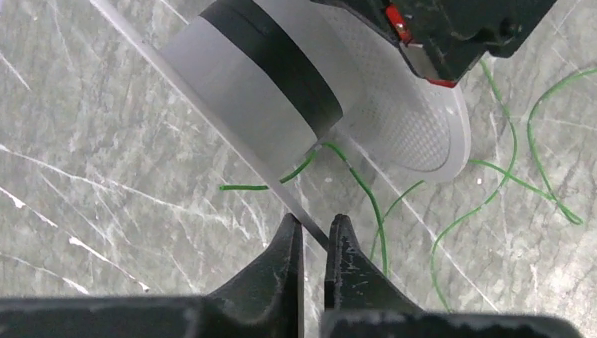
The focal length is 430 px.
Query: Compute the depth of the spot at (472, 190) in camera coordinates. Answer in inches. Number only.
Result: 11.3
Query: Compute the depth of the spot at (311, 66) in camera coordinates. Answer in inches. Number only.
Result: 6.9
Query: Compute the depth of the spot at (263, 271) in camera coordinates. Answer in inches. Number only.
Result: 3.7
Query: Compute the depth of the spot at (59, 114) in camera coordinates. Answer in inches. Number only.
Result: 16.3
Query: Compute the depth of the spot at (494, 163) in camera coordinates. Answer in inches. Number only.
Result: 11.1
